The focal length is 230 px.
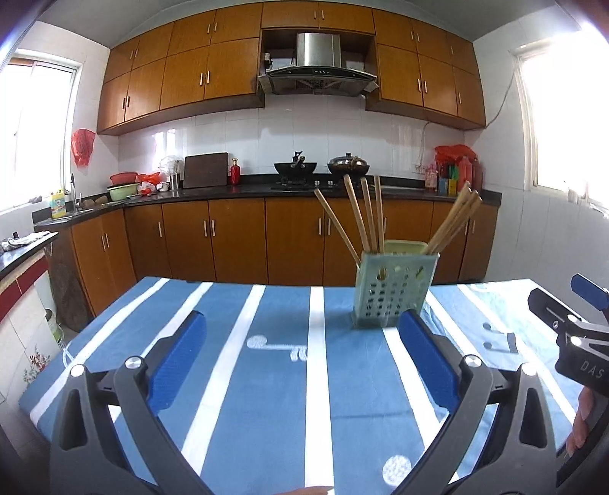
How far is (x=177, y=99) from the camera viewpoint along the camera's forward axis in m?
1.320

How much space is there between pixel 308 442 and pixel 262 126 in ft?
6.695

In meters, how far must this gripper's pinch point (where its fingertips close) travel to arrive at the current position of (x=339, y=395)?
0.195

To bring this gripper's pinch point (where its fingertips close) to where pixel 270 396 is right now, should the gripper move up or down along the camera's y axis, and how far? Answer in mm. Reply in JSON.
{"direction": "down", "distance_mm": 148}

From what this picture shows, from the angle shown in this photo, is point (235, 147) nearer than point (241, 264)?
No

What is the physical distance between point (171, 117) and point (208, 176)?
0.689 meters

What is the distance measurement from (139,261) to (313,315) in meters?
1.707

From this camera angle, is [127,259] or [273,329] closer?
[273,329]

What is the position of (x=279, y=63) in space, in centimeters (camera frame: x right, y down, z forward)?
(-21.6, -162.1, 156.1)

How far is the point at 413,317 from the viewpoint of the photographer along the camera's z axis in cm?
9.8

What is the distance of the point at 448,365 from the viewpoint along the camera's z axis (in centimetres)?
6.5

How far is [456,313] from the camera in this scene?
15.82 inches

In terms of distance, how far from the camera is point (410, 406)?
0.719 ft

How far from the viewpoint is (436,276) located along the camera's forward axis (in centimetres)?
162.8

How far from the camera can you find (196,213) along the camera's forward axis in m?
1.412

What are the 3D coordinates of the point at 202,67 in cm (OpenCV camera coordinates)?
(-76.6, -136.3, 124.5)

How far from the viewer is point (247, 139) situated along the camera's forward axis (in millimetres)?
1794

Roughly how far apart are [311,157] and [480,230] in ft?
5.066

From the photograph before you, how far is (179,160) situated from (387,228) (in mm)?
1823

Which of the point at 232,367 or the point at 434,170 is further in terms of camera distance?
the point at 434,170

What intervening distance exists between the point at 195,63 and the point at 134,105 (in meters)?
0.625

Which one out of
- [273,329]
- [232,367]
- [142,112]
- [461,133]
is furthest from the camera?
[461,133]

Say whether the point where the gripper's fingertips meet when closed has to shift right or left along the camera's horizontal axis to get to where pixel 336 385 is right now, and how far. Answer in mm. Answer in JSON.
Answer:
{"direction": "right", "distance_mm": 42}

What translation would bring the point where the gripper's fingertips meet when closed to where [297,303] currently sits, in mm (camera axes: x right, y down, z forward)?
(-12, 75, 332)

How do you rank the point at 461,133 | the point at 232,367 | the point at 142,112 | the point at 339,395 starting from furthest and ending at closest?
the point at 461,133, the point at 142,112, the point at 232,367, the point at 339,395

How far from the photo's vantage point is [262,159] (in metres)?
1.852

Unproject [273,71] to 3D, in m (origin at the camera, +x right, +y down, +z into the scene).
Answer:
(-0.208, -1.199, 1.236)
